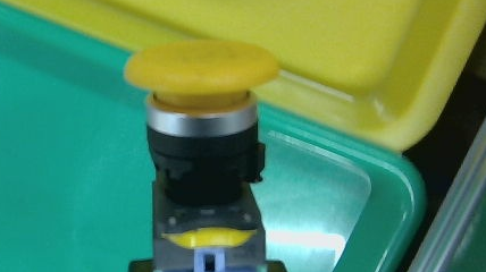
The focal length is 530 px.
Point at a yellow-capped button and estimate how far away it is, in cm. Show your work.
Pixel: (199, 71)
Edges: (125, 73), (276, 73)
Apparent size = 276 - 125 = 151 px
True size ≈ 3.8 cm
Depth = focal length × true size / apparent size = 530 × 3.8 / 151 = 13.3 cm
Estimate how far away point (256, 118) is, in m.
0.129
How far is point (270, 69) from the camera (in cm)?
13.0
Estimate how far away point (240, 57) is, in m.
0.131
